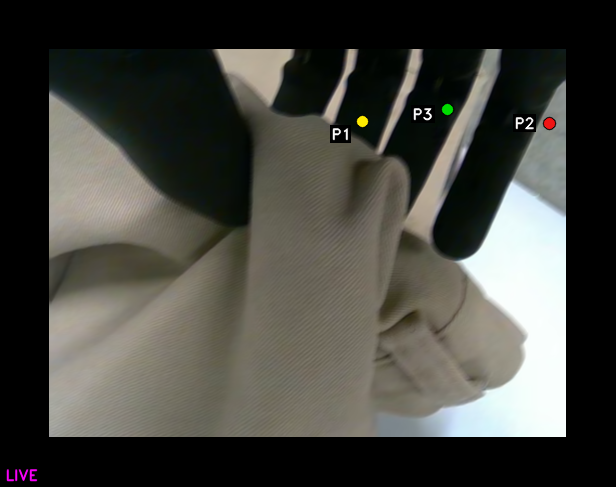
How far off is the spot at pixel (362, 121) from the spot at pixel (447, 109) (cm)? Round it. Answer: 3cm.
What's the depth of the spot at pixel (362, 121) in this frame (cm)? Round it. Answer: 14cm.
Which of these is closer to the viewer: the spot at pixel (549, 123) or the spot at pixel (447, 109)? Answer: The spot at pixel (447, 109).
